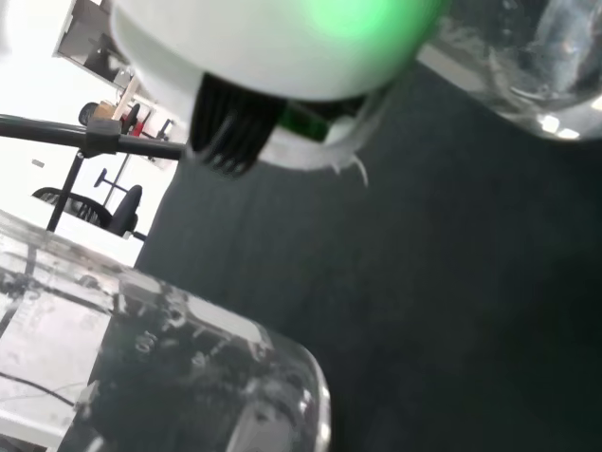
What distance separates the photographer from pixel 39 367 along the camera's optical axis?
111mm

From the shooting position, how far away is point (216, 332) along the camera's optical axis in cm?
13.7

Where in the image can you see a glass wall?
[177,378]

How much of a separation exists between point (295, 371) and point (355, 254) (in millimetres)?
41

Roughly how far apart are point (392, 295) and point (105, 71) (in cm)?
606.3

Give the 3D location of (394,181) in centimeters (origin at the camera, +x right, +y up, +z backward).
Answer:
(2.7, 1.3, -16.8)

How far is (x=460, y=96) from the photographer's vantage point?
6.24 inches

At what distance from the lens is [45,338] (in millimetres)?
113

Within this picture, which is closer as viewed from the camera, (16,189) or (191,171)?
(191,171)

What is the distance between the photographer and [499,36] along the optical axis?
9.9 cm

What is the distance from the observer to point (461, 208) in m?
0.135

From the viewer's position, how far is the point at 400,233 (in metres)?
0.152

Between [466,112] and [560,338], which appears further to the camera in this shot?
[466,112]

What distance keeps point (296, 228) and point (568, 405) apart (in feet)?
0.452

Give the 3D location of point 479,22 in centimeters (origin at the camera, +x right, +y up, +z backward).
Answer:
(3.0, 3.4, -9.7)

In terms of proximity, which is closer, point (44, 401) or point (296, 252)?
point (44, 401)

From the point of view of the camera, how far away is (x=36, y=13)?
5620 millimetres

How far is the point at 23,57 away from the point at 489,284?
6093 millimetres
